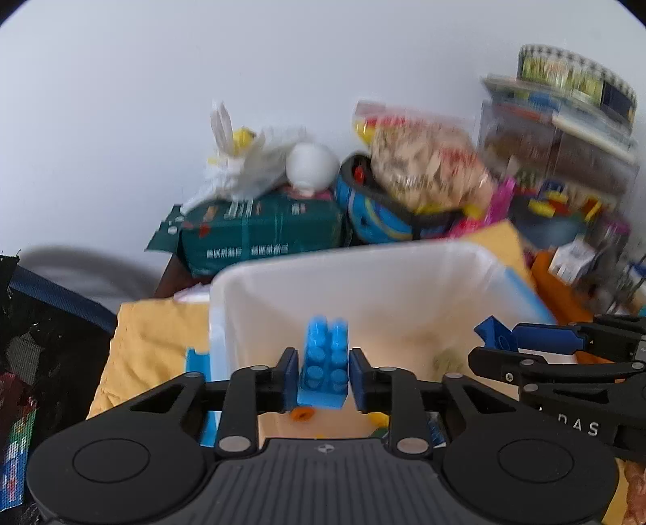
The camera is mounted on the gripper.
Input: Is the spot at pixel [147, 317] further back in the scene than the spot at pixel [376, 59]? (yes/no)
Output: No.
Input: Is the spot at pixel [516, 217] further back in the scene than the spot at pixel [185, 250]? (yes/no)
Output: Yes.
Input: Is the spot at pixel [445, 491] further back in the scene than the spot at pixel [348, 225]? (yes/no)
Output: No.
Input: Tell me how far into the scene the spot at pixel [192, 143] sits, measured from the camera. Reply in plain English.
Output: About 0.512 metres.
